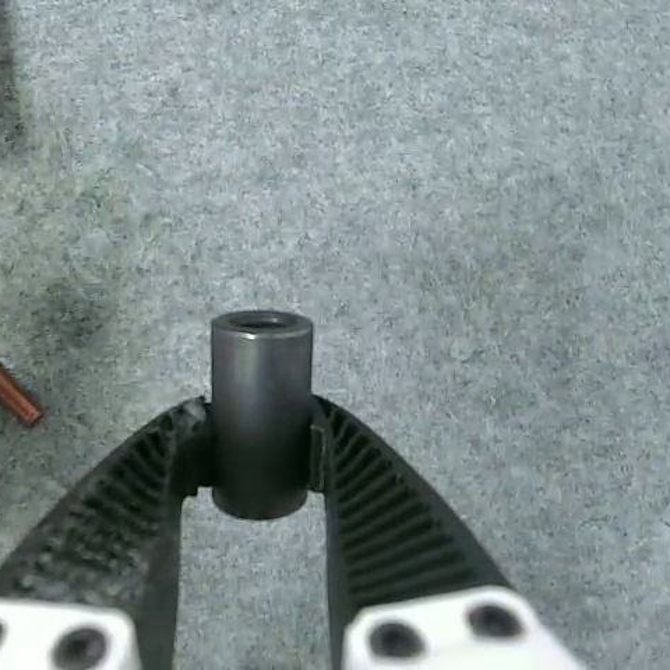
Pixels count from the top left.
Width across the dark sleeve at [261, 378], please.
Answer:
20 millimetres
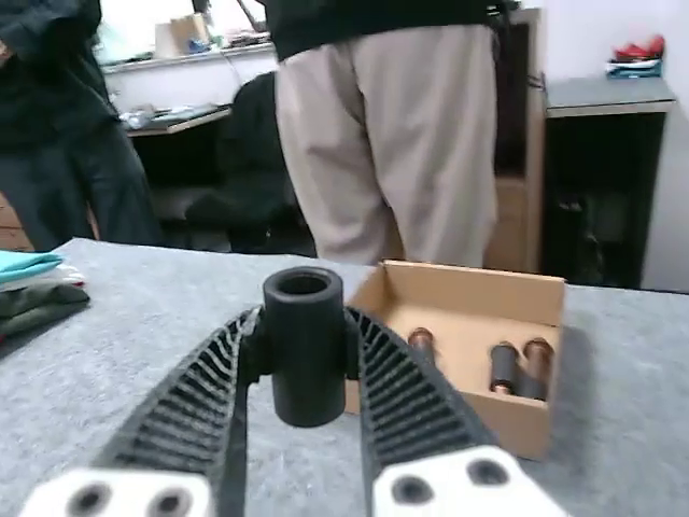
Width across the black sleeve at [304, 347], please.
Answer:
22 millimetres
